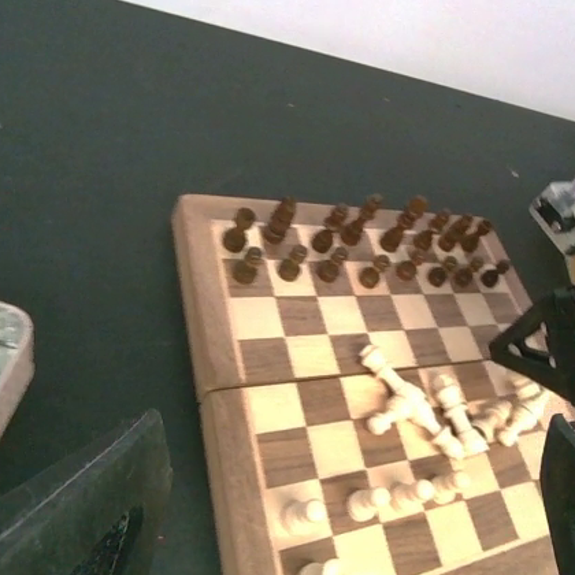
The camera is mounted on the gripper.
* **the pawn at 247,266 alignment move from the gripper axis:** left 72 millimetres and down 77 millimetres
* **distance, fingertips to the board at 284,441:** 217 millimetres
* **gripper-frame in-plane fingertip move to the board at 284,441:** left 42 millimetres and down 147 millimetres
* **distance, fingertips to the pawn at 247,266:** 256 millimetres
